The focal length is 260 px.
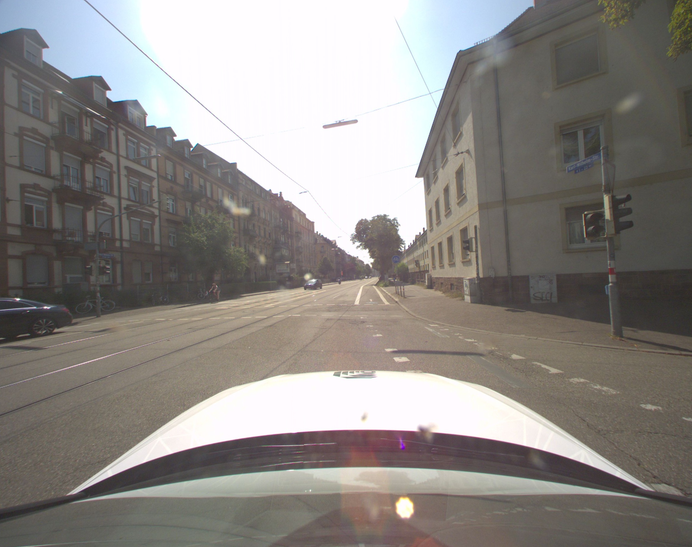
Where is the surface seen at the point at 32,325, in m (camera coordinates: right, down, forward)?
(-10.43, 1.70, 8.88)

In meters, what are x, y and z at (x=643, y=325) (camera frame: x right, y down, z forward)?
(7.07, 1.23, 6.03)

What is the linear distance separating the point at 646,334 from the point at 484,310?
415 centimetres

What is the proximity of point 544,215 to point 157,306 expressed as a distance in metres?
24.4

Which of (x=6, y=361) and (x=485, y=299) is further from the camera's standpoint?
(x=485, y=299)

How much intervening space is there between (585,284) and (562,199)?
315 cm

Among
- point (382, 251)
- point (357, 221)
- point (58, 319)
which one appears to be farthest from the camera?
point (357, 221)

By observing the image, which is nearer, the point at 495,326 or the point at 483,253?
the point at 495,326

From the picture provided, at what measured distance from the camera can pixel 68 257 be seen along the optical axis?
18769 millimetres

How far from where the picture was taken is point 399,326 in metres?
7.98

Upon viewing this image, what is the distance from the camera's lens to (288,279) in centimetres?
4592

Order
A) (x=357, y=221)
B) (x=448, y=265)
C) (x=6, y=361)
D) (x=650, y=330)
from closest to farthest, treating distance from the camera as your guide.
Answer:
(x=650, y=330) < (x=6, y=361) < (x=448, y=265) < (x=357, y=221)

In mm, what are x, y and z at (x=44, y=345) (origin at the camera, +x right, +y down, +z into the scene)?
(-8952, 2101, 7917)

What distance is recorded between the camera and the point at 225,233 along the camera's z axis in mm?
28298

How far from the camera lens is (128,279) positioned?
22.8 m

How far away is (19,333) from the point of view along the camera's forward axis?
860 centimetres

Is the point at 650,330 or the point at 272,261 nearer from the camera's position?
the point at 650,330

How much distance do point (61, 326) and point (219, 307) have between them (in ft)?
23.7

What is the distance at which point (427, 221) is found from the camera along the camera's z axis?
22.1 meters

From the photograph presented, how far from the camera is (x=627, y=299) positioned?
8504mm

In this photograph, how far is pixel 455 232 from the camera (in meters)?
14.2

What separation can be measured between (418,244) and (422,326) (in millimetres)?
65045

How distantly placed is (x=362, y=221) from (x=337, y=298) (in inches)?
1405
